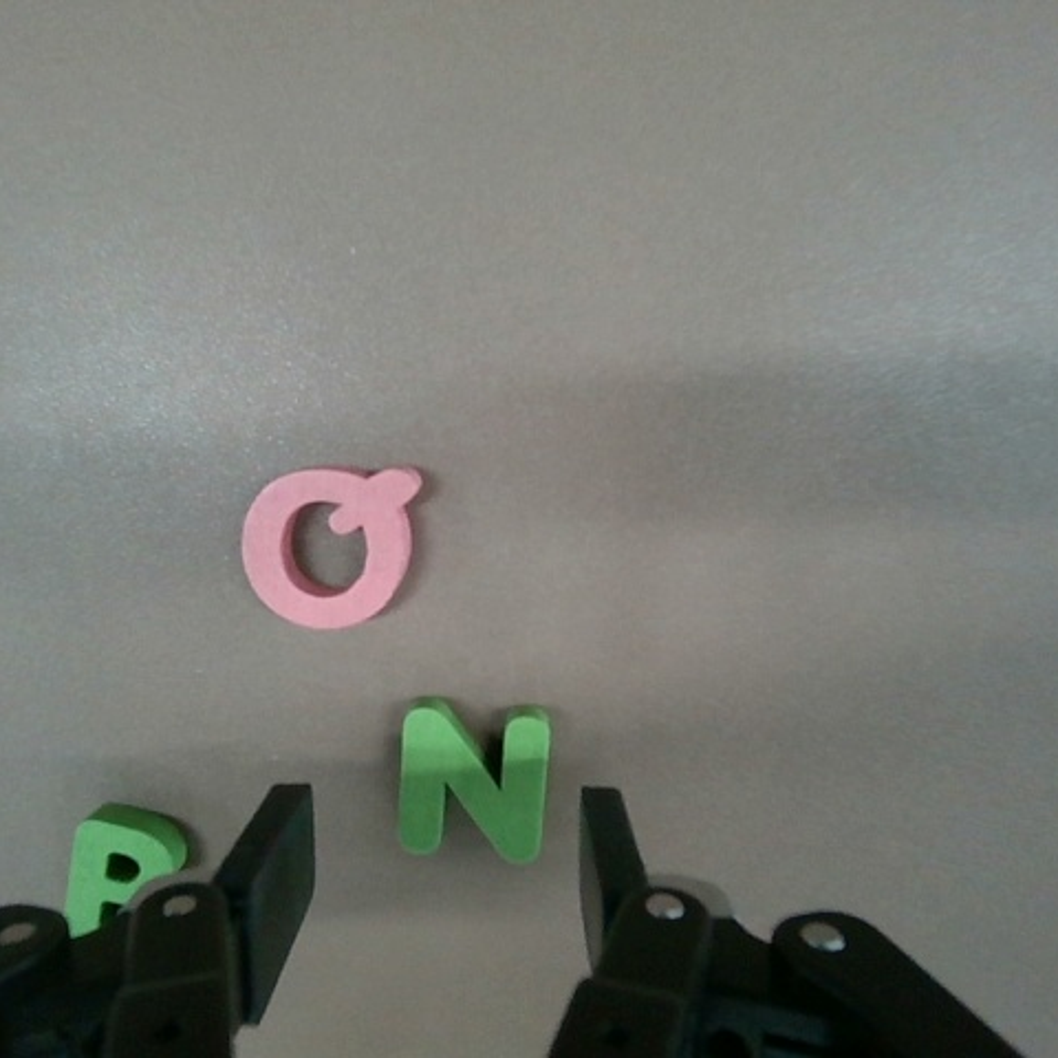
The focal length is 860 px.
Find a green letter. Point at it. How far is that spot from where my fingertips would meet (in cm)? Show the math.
Where the fingertips would meet: pixel (442, 861), depth ~ 16.4 cm
Green letter: pixel (441, 759), depth ~ 17.2 cm
Forward = object depth - fingertip depth = 17.2 - 16.4 = 0.8 cm
Right of the fingertips ~ -0.1 cm
Down from the fingertips ~ -1.8 cm
Distance = sqrt(forward**2 + right**2 + down**2) = sqrt(0.8**2 + (-0.1)**2 + (-1.8)**2) = 2.0 cm
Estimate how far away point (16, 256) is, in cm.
17.2
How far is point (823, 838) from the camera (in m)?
0.177
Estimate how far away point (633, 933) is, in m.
0.110
